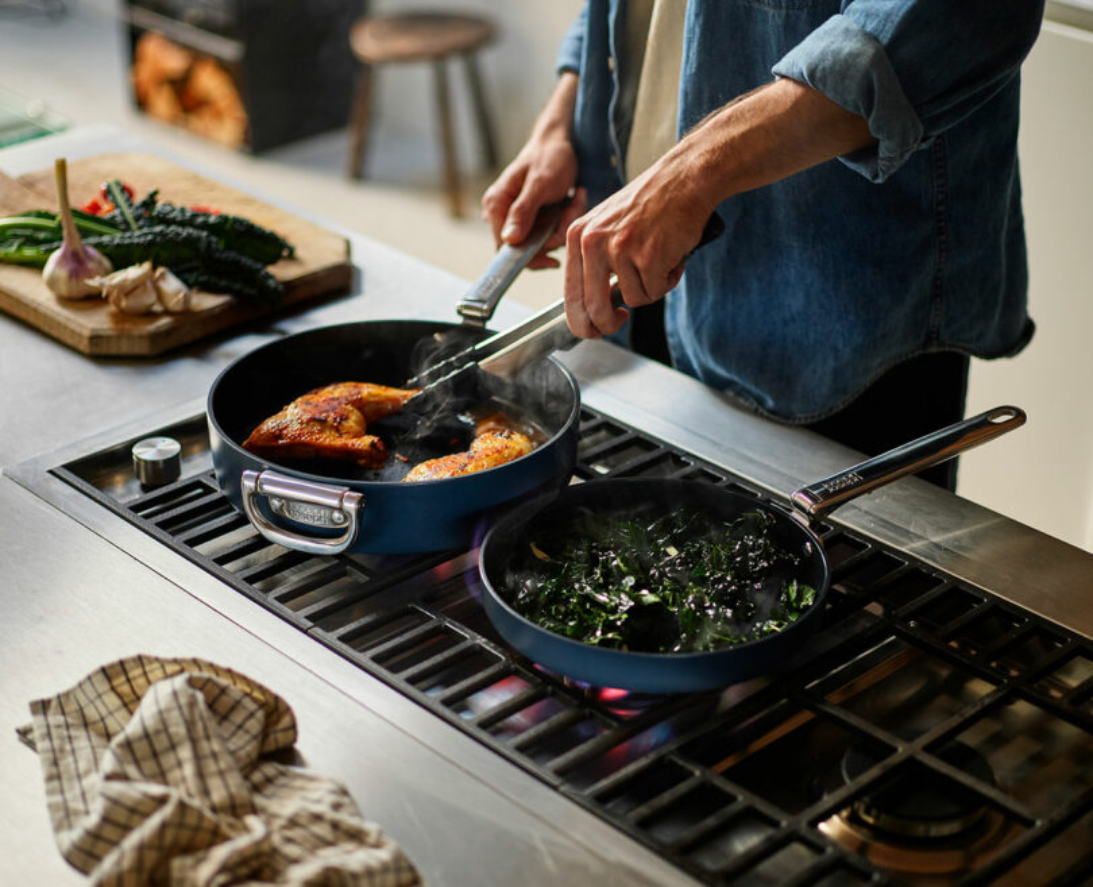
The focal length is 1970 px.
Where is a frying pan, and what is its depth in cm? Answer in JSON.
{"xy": [714, 508], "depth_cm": 145.6}
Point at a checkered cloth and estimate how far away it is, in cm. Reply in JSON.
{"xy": [196, 786], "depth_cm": 121.5}
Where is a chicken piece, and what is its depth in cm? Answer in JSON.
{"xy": [329, 424], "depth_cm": 155.6}
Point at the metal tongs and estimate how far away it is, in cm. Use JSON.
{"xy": [525, 338], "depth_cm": 158.3}
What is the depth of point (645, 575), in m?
1.38
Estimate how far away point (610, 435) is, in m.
1.67
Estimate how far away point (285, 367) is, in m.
1.68
